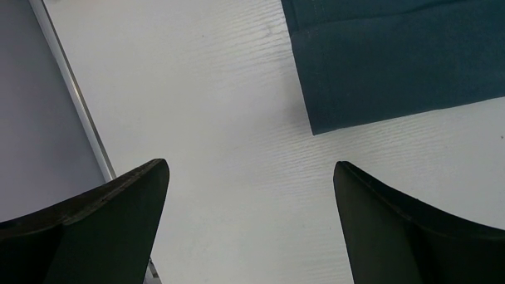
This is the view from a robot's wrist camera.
> What's the remaining forward stroke to the cloth at (409, 17), in millimeters? Leave out the unit.
132
> Measure the sideways offset of the cloth at (409, 17) from the jaws. Report lengths in millimeters. Leave out the unit. Use signs: + is right.
+112
